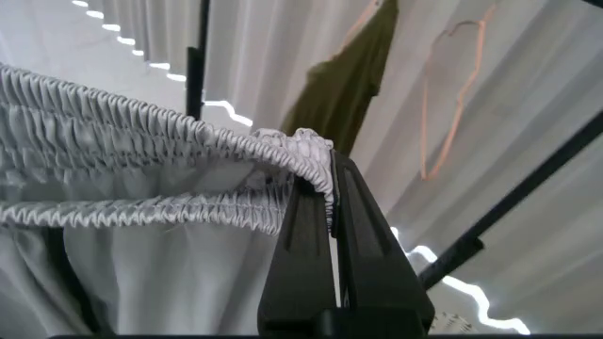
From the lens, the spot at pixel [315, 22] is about one thousand two hundred fifty-three millimetres away.
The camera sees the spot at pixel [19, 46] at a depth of one thousand seven hundred fifty-six millimetres.
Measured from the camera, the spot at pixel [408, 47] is one thousand fifty-eight millimetres away.
